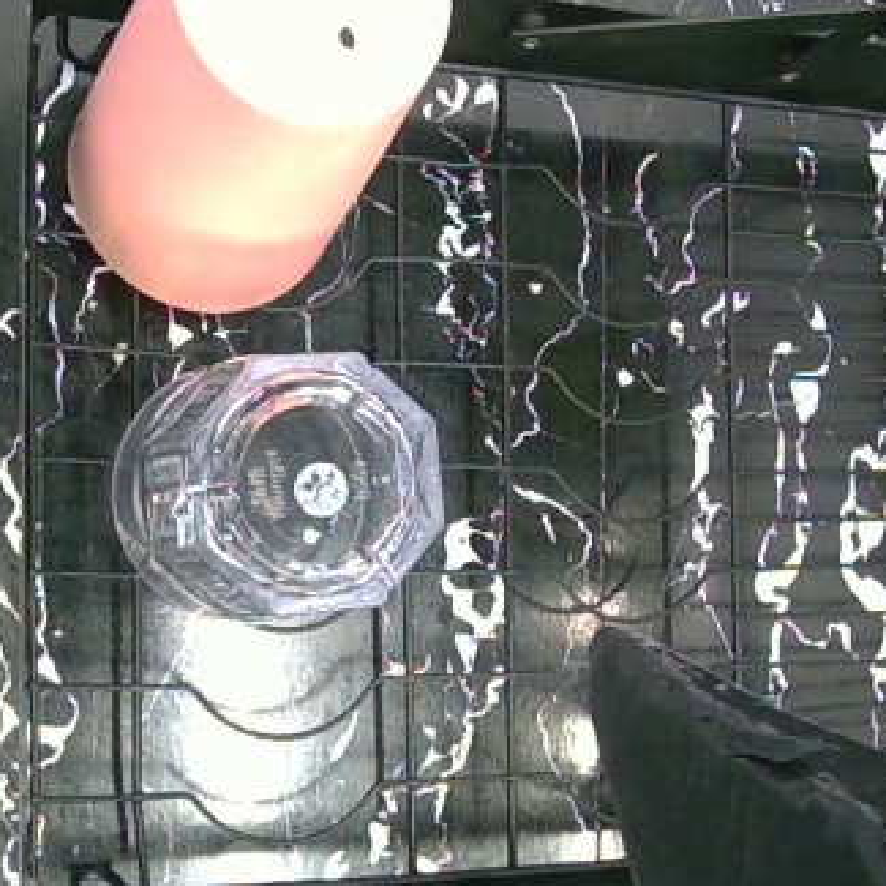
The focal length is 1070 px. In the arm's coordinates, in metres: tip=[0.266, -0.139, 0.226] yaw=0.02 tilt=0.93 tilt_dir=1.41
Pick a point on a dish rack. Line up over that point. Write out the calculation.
Dish rack: at (740, 298)
Spot straight below the gripper: (138, 587)
Error right in the picture ≈ 0.231 m
Error up in the picture ≈ 0.112 m
Picture right, in the arm's axes = (cos(yaw), sin(yaw)) = (cos(0.02), sin(0.02)) = (1.000, 0.020)
Picture up, in the arm's axes = (-sin(yaw), cos(yaw)) = (-0.020, 1.000)
Move = error right × picture right + error up × picture up = 0.231 × (1.000, 0.020) + 0.112 × (-0.020, 1.000) = (0.229, 0.117) m
Goal = tip + move = (0.266, -0.139) + (0.229, 0.117) = (0.495, -0.022) m
Length of the move = √(0.229² + 0.117²) = 0.257 m
Lined up already (within 0.02 m)? 0.257 ≥ 0.02, so no
